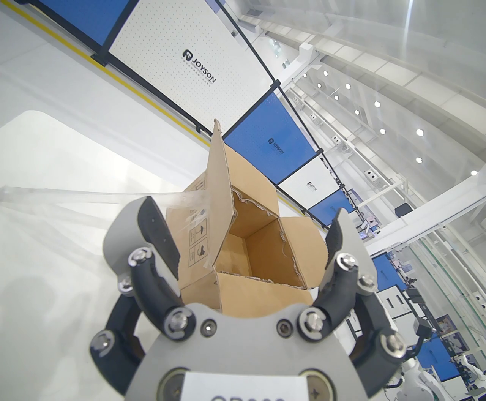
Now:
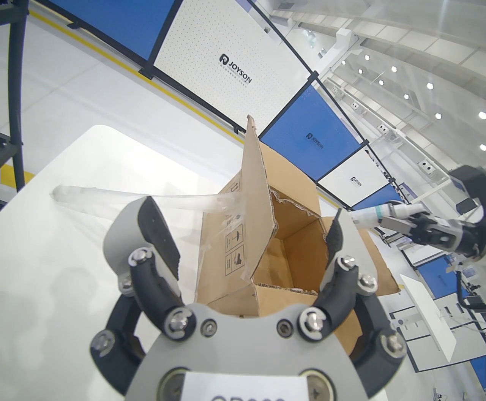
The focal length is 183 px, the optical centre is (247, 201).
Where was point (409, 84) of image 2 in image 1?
[360, 101]
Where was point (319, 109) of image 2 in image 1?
[280, 116]
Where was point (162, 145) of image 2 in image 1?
[114, 138]
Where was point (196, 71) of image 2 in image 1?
[157, 63]
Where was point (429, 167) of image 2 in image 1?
[373, 175]
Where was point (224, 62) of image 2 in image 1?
[187, 58]
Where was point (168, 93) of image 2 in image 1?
[124, 83]
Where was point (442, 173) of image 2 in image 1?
[384, 181]
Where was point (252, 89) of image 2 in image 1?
[216, 89]
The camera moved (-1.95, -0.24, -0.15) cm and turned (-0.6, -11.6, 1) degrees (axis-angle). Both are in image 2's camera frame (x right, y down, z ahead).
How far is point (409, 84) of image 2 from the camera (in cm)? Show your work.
Same point in image 1: (360, 101)
Lens distortion: too large to triangulate
Estimated depth ≈ 503.1 cm
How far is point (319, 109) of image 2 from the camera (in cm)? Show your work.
Same point in image 1: (280, 116)
Lens distortion: small
Corrected for the turn = (280, 116) rotated by (0.6, 11.6, -1) degrees = (319, 108)
Parallax in y = 108 − 109 = -1 px, too small to triangulate
Estimated depth ≈ 235.5 cm
